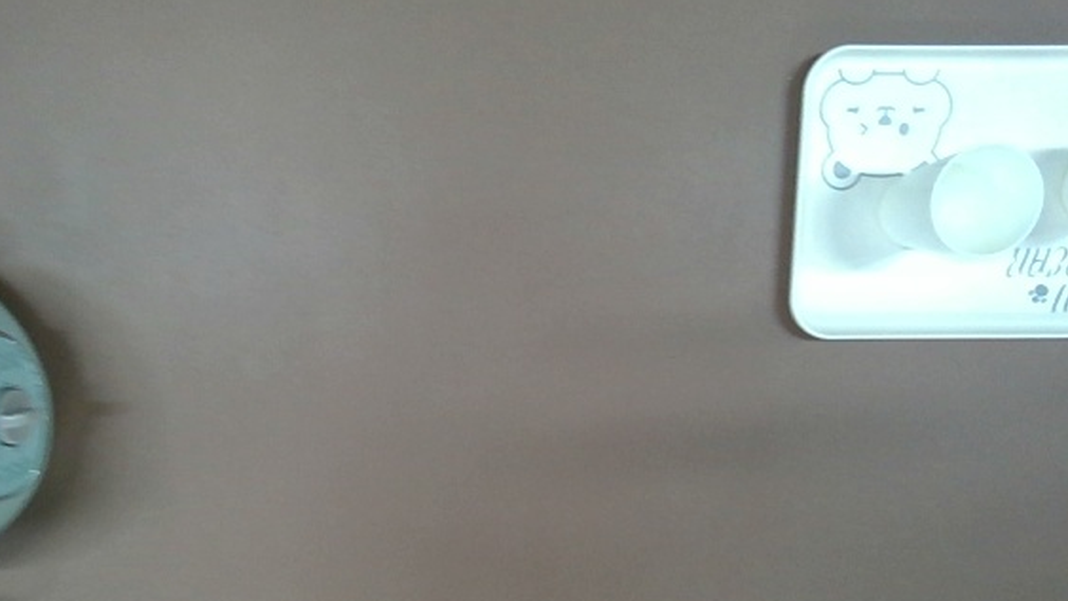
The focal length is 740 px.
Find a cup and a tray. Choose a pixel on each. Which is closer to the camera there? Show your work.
Cup: at (975, 201), depth: about 50.4 cm
Tray: at (886, 110), depth: about 56.4 cm
Depths: 50.4 < 56.4
Answer: cup
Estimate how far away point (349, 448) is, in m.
0.60
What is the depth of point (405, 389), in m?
0.60
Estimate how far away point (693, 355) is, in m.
0.59
